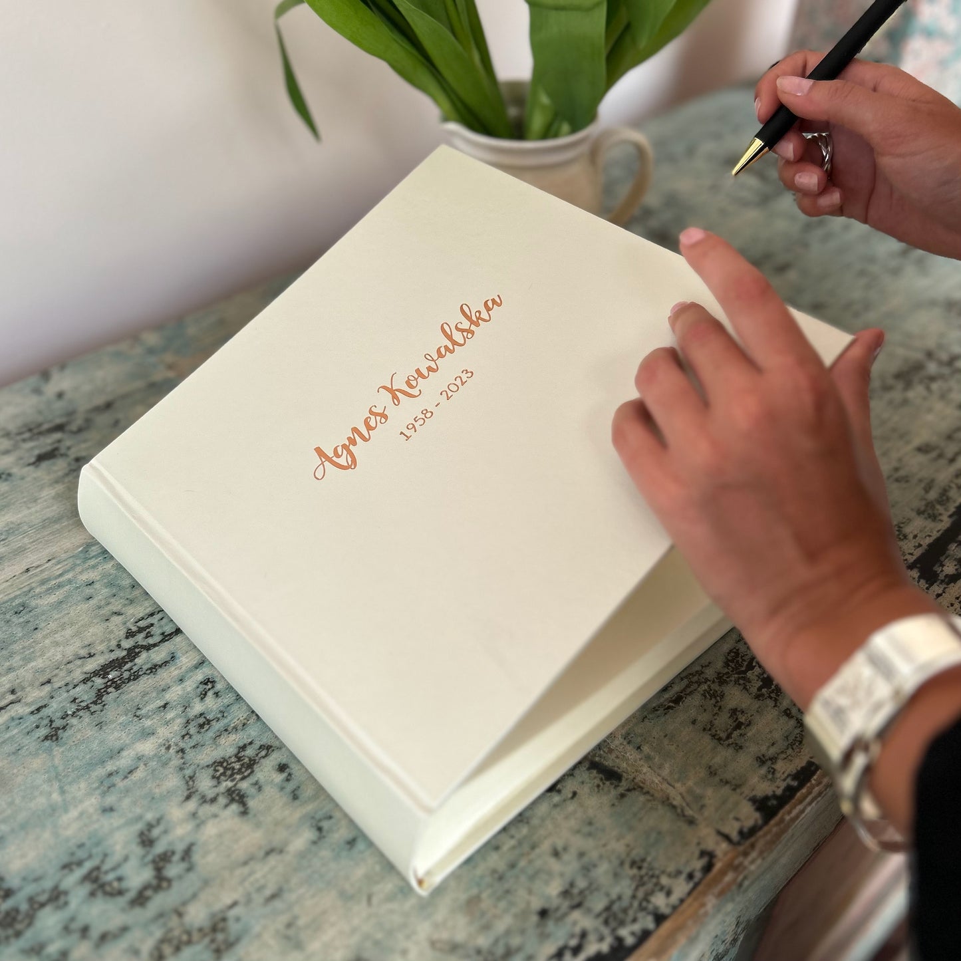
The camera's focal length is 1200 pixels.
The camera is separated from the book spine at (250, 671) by 466 mm.
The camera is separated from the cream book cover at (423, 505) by 463 mm.
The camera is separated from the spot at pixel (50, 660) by 505 mm.
